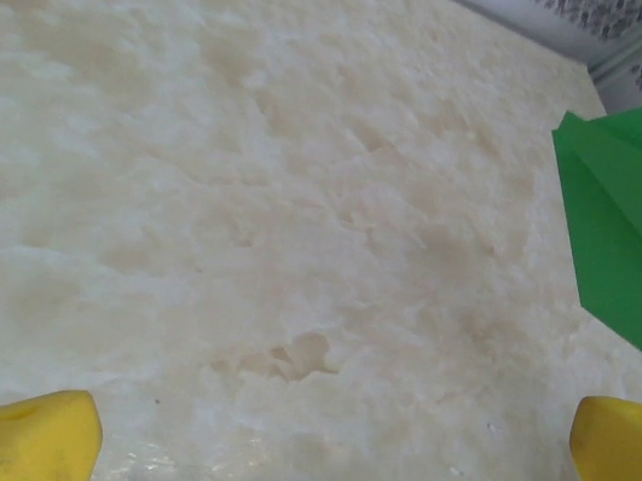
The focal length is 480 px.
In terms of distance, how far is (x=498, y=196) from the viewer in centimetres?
46.4

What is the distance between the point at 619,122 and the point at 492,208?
23.7 centimetres

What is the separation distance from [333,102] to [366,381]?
222 millimetres

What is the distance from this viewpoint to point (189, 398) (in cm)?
24.0

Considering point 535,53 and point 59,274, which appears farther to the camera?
point 535,53

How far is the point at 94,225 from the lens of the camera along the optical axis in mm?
251

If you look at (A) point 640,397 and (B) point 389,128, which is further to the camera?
(A) point 640,397

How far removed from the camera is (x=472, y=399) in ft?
1.110

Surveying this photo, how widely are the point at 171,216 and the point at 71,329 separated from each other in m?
0.081

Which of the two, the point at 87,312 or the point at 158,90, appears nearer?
the point at 87,312

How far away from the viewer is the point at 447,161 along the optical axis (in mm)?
442

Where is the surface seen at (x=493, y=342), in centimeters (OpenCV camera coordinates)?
(13.8, 8.2, 37.6)

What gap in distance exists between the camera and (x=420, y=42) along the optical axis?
50.4cm

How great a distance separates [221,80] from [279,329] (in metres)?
0.180

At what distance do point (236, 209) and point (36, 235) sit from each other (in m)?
0.110

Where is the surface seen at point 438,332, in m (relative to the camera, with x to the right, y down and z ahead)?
(0.086, 0.068, 0.347)

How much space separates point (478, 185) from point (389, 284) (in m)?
0.172

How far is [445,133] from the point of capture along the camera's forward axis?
0.458 m

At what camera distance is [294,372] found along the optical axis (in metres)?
0.276

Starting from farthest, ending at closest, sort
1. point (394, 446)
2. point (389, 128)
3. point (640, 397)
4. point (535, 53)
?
point (535, 53) > point (640, 397) > point (389, 128) > point (394, 446)

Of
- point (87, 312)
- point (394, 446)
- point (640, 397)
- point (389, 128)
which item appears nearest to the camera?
point (87, 312)

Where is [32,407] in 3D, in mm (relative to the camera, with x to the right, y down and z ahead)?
(-51, 30, 85)

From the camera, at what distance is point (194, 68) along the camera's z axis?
32.9 cm
